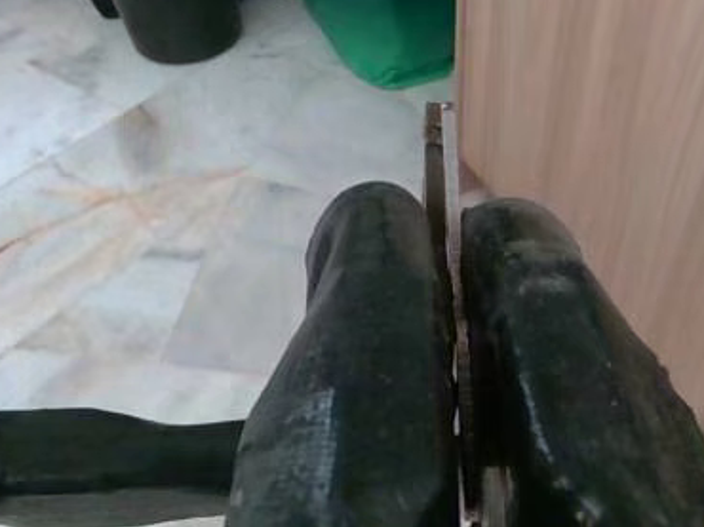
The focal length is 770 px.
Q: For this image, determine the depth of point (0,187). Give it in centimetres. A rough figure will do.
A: 136 cm
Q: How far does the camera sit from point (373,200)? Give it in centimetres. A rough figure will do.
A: 9 cm
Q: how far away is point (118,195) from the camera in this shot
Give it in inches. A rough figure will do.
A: 52 in
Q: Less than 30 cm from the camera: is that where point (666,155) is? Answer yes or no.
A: No
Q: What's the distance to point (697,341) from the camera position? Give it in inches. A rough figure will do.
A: 31 in
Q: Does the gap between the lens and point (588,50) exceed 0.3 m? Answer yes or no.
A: Yes
